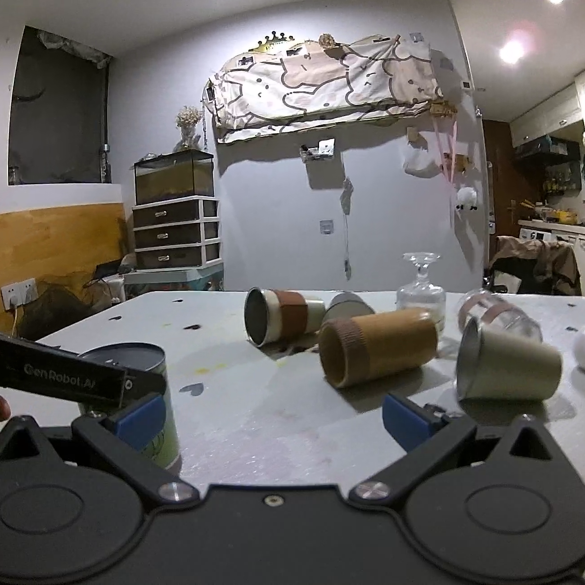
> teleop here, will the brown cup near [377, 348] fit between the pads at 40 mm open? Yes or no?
no
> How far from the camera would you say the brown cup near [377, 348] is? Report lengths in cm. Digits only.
31.6
